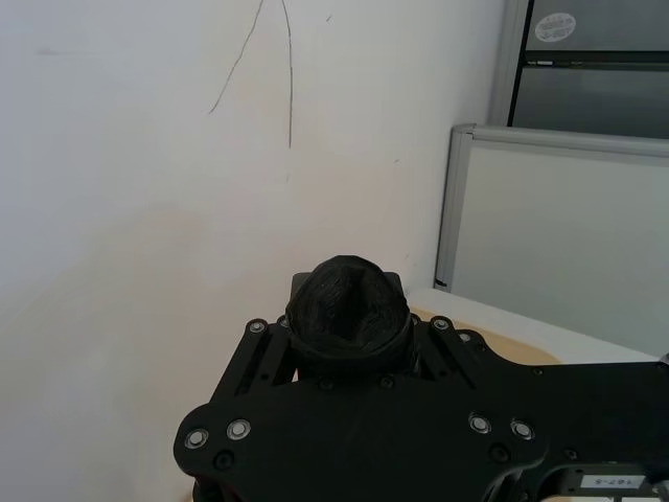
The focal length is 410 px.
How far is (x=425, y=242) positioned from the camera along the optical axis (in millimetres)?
698

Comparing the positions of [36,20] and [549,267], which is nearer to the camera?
[36,20]

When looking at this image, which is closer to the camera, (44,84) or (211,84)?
(44,84)

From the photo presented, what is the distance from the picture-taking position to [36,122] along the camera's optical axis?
15.9 cm

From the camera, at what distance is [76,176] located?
0.581 ft

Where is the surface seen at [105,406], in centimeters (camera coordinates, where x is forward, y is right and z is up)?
(21.9, -12.4, -8.7)

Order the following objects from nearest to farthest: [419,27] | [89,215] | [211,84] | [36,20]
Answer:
1. [36,20]
2. [89,215]
3. [211,84]
4. [419,27]

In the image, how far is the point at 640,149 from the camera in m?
0.579

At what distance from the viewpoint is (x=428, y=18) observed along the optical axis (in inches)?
19.20

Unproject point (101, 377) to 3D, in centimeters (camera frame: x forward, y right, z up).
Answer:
(21.3, -12.2, -6.9)

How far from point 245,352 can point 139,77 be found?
0.463ft

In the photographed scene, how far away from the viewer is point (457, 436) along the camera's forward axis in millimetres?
89

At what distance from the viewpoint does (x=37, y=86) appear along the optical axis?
0.513 feet

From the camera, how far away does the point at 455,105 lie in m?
0.672

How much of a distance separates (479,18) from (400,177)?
1.219ft

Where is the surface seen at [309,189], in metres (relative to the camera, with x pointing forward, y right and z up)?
(0.345, -0.022, 0.046)

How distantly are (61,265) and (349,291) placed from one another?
13.1cm

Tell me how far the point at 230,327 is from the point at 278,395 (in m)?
0.201

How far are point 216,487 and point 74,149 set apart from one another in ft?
0.503

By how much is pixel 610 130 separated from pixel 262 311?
0.905 metres

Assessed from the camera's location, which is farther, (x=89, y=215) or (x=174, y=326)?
(x=174, y=326)

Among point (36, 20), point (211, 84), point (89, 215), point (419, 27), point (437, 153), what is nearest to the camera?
point (36, 20)

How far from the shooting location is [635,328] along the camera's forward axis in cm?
65.8
